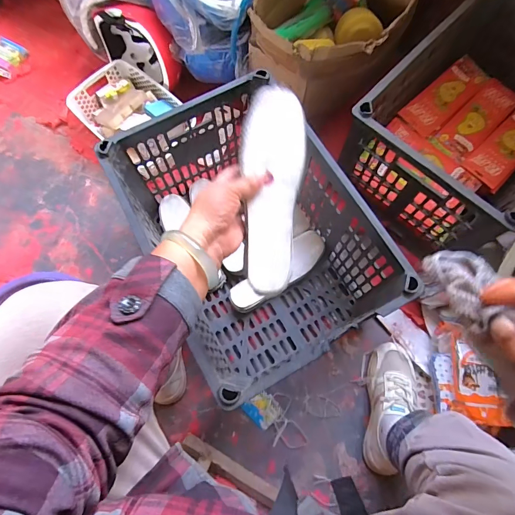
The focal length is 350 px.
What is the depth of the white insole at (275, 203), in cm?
41.7
